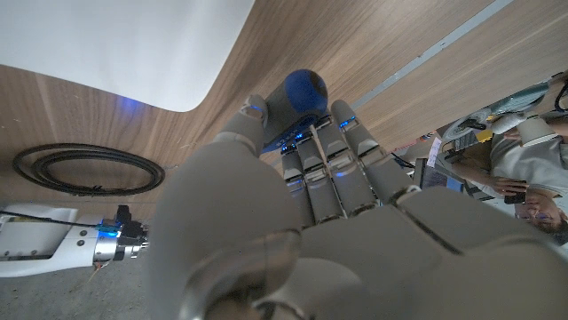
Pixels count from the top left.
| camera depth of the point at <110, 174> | 40.0 cm |
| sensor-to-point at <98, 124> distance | 26.6 cm |
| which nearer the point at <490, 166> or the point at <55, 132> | The point at <55, 132> |
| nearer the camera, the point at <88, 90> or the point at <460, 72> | The point at <88, 90> |
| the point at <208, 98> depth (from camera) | 25.7 cm |
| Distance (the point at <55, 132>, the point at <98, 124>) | 6.2 cm |
